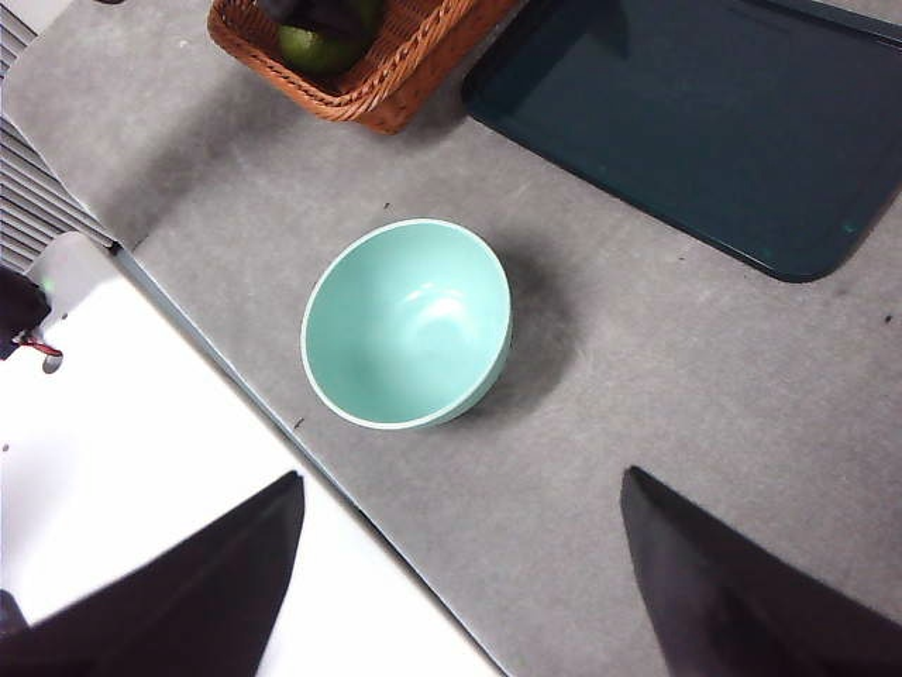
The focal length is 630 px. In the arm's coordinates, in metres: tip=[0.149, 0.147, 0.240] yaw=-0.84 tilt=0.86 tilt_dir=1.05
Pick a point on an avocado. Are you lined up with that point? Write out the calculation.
Avocado: at (322, 50)
Where the gripper would land if lowered vertically: (616, 578)
Gap right in the picture ≈ -0.168 m
Gap up in the picture ≈ 0.356 m
Picture right, in the arm's axes = (cos(yaw), sin(yaw)) = (cos(-0.84), sin(-0.84)) = (0.667, -0.745)
Picture up, in the arm's axes = (-sin(yaw), cos(yaw)) = (0.745, 0.667)
Move = gap right · picture right + gap up · picture up = -0.168 · (0.667, -0.745) + 0.356 · (0.745, 0.667) = (0.153, 0.363) m
New position = tip + move = (0.149, 0.147) + (0.153, 0.363) = (0.302, 0.510) m
Distance to move = √(0.153² + 0.363²) = 0.394 m
Lined up (within 0.02 m)? 0.394 ≥ 0.02, so no
